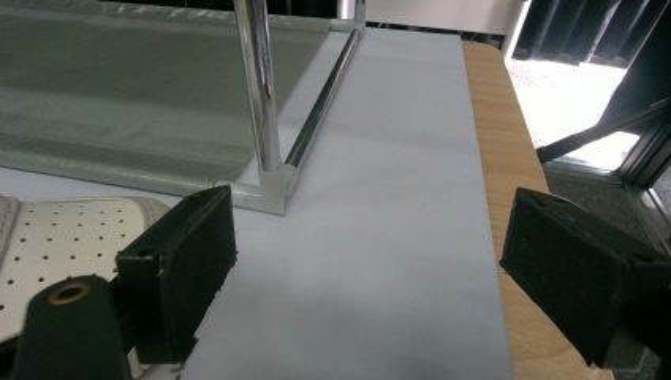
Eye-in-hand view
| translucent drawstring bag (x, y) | Not in the image |
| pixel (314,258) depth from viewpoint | 0.147 metres |
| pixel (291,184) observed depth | 0.172 metres |
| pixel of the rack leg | (260,87) |
